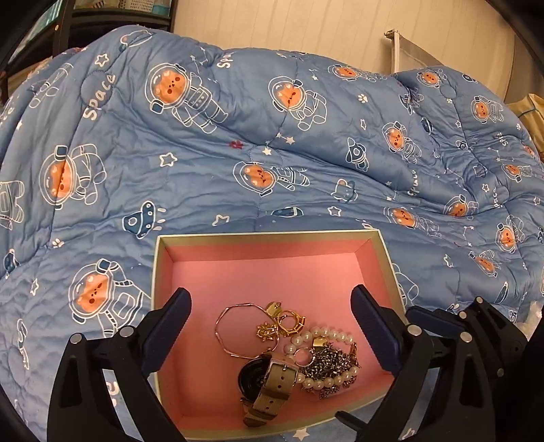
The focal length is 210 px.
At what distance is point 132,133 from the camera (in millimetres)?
219

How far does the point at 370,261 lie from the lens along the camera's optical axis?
198 millimetres

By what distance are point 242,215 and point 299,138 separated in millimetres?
162

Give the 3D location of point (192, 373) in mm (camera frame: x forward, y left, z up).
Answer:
(132, 65, -118)

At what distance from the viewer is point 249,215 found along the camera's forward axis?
10.51 inches

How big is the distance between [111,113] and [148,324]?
0.275 m

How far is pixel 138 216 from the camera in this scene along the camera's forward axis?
0.728 ft

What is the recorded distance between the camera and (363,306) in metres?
0.094

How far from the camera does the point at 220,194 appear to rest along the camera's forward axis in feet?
0.878

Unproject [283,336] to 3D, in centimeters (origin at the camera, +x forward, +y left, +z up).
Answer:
(16.3, -1.1, -9.3)

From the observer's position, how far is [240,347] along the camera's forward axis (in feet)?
0.502

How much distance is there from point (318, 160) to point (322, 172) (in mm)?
27

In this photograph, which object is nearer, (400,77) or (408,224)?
(408,224)

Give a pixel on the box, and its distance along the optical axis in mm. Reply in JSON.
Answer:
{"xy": [265, 236], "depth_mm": 163}

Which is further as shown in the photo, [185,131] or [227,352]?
[185,131]

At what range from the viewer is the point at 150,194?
238mm

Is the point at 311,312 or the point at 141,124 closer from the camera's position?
the point at 311,312

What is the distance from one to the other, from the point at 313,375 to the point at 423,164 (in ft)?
1.602
